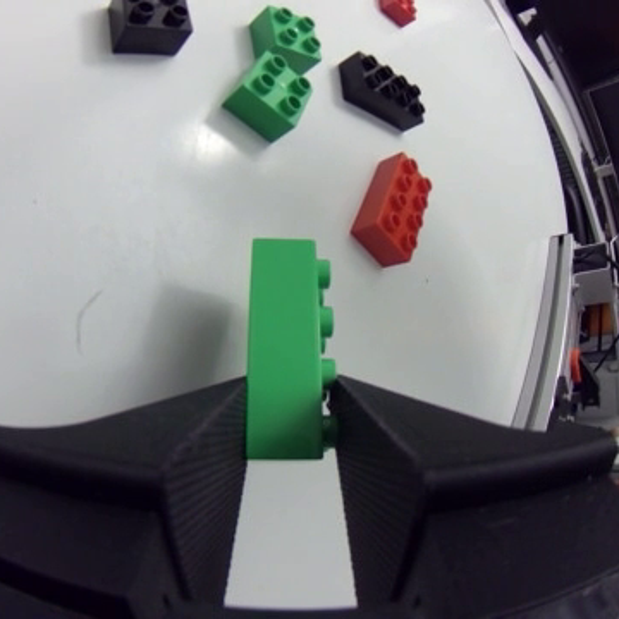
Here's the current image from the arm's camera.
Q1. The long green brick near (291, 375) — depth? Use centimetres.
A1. Along the camera's viewing axis, the long green brick near (291, 375) is 10.4 cm out.

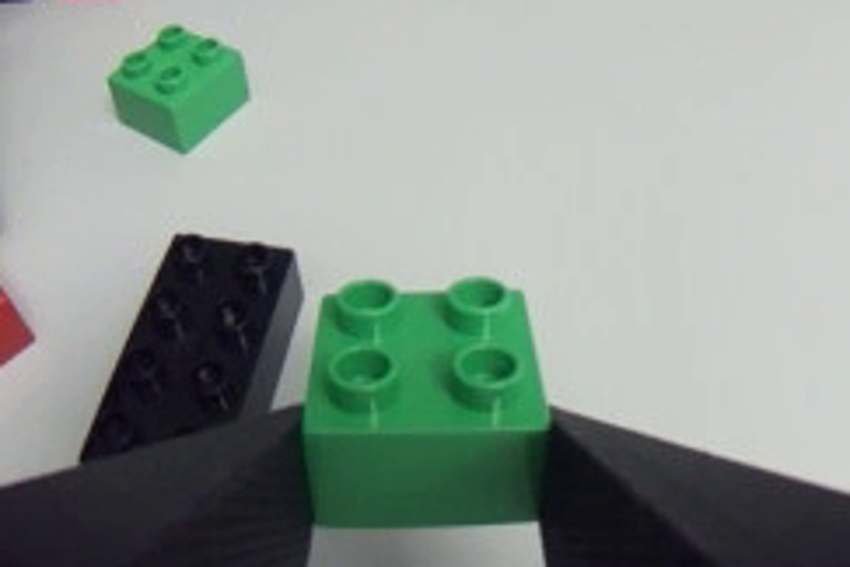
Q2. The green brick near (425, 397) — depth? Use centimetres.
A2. Along the camera's viewing axis, the green brick near (425, 397) is 10.3 cm out.

